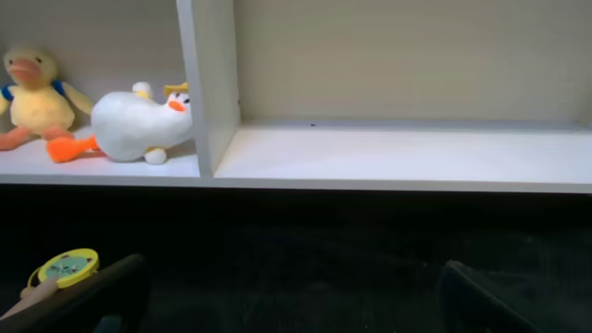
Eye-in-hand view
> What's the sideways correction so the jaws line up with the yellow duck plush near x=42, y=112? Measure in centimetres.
left by 30.7 centimetres
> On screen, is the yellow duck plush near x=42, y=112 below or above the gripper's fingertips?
above
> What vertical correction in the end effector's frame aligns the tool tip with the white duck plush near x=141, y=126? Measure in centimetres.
down by 3.1 centimetres
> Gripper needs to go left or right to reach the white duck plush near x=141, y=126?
left
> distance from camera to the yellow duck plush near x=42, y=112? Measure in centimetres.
35.9 centimetres
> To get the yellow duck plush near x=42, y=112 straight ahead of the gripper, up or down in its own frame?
down
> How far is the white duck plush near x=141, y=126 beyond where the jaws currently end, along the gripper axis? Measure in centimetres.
20.8 centimetres
